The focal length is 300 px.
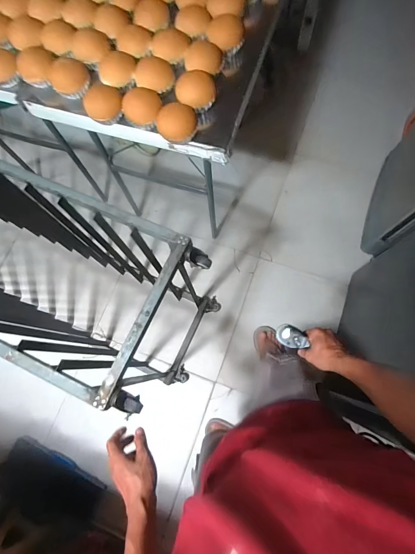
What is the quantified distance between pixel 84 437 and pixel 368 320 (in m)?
1.332

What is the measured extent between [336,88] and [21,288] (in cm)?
186.8

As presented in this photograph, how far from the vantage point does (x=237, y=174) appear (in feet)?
4.897

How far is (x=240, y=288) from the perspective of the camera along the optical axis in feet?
4.471

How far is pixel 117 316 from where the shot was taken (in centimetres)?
136.6

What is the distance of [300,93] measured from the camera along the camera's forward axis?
1.624m

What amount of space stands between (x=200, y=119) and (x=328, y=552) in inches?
32.30

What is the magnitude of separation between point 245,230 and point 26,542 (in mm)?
1444

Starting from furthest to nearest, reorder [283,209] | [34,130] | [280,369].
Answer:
[34,130] → [283,209] → [280,369]

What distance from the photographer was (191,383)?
1265 millimetres

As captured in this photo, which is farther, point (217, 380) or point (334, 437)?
point (217, 380)

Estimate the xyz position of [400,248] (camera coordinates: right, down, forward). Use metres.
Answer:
(0.750, -0.111, 1.153)

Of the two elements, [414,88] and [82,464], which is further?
[414,88]

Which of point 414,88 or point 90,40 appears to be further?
point 414,88

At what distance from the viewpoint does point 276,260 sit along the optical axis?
4.466 ft

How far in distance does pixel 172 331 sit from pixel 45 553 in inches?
33.57

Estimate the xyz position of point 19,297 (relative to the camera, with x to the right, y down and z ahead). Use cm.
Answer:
(-89.1, 9.6, 140.3)

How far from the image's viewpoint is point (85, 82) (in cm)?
79.2

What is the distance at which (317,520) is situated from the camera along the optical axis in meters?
0.203

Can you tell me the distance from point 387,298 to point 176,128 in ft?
3.519

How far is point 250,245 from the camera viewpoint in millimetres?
1400

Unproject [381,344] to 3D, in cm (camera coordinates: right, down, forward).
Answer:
(74.0, 28.5, 125.9)

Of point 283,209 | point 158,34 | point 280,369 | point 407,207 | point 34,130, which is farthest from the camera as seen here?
point 34,130
